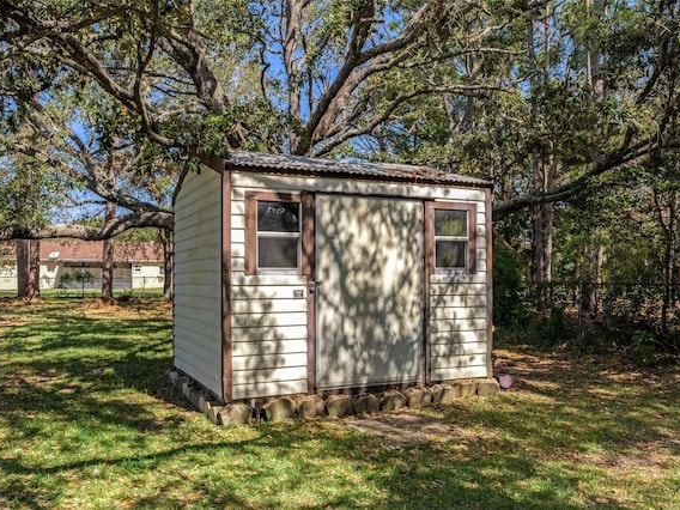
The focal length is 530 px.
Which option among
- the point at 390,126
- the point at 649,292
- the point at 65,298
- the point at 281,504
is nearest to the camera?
the point at 281,504

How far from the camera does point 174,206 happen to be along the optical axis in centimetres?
837

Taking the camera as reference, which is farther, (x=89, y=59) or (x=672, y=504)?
(x=89, y=59)

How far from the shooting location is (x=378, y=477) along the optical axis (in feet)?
13.8

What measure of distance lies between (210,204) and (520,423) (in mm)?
4277

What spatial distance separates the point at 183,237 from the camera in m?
7.62

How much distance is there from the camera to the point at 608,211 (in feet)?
35.3

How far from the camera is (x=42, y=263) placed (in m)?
47.2

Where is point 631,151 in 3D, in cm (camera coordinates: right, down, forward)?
(504, -179, 930)

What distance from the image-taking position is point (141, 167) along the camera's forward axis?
6.36 m

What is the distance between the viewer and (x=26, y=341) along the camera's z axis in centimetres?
1178

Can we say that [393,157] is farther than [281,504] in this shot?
Yes

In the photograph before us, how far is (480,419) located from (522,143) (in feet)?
24.5

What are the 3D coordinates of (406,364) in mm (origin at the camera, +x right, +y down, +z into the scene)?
(822, 1358, 6612)

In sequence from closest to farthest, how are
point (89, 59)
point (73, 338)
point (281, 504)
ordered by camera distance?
point (281, 504) → point (89, 59) → point (73, 338)

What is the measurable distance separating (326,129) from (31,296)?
17.2 metres

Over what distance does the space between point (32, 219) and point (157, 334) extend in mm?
3954

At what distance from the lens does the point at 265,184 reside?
5.93 meters

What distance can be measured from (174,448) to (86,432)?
3.56ft

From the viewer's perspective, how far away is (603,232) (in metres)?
13.9

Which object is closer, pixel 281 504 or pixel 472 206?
pixel 281 504

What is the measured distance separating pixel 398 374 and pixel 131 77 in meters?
7.85

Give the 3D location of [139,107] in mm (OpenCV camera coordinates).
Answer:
(-2356, -1737, 6203)
